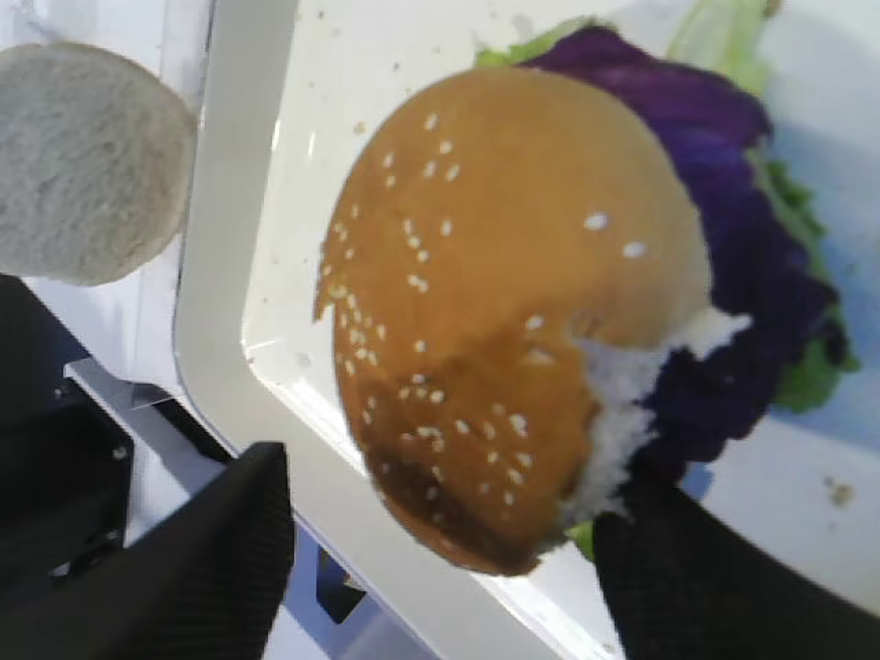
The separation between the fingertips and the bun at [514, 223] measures 5.5 centimetres.
